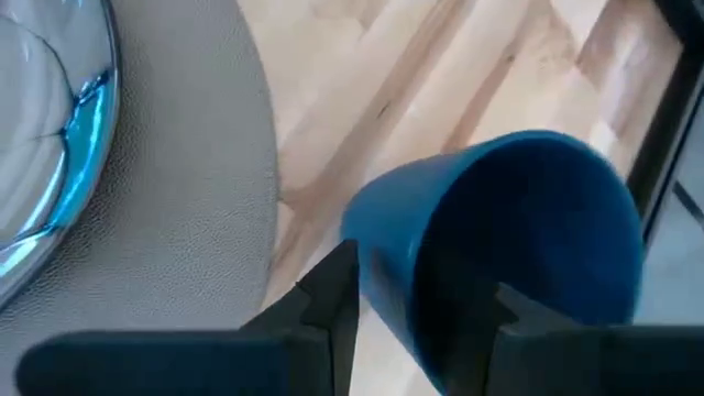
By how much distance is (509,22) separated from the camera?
234 mm

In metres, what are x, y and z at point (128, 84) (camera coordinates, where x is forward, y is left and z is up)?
(0.147, 0.092, 0.047)

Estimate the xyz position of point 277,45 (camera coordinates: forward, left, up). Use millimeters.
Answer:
(173, 35, 74)

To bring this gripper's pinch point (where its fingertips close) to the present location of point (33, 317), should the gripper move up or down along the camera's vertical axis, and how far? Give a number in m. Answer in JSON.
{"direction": "down", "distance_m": 0.026}

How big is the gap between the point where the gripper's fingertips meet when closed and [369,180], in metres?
0.09

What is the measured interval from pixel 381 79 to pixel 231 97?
0.263ft

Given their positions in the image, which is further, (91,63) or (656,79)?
(656,79)

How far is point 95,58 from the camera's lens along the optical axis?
0.13m

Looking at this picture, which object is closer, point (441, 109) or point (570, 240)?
point (570, 240)

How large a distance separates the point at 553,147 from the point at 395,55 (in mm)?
117

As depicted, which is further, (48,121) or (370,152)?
(370,152)

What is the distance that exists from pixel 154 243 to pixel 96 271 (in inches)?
0.91

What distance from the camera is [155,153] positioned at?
0.15 metres

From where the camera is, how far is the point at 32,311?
13.3cm

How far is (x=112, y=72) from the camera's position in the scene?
0.410 feet

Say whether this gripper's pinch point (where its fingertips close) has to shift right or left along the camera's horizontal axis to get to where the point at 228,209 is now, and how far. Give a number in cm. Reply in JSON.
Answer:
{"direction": "left", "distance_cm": 6.6}

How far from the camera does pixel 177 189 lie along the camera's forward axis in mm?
154

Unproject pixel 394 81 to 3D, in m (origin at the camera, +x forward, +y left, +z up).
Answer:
(0.198, -0.024, 0.064)

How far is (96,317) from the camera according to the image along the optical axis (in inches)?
5.53

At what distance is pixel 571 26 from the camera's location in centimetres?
25.9

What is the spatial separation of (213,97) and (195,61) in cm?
1.7

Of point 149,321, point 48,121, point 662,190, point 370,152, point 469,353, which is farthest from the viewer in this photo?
point 662,190

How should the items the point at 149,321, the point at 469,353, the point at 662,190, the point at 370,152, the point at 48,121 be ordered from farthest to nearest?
the point at 662,190 > the point at 370,152 > the point at 149,321 > the point at 48,121 > the point at 469,353

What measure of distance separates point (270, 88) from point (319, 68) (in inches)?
1.11

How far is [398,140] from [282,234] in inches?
3.22

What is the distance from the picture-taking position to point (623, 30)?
28.4 cm

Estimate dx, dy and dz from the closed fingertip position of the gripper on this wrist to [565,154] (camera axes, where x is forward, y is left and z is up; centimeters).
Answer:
(0.0, -5.6, 3.2)
